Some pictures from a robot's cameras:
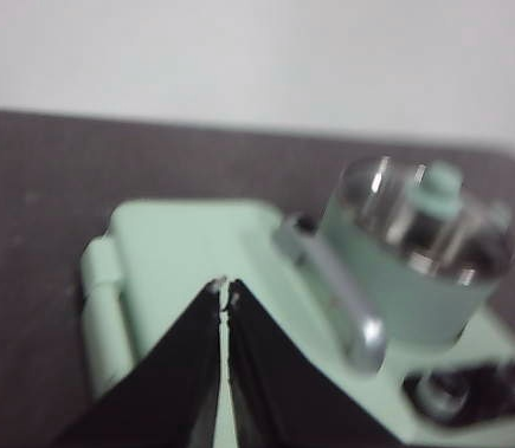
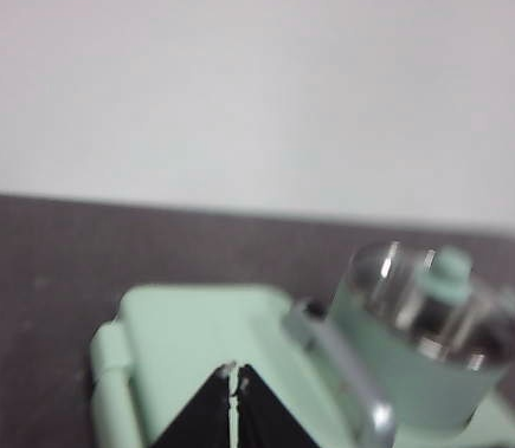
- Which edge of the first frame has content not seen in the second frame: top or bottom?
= bottom
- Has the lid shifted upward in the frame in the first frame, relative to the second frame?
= yes
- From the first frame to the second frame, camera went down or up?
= up
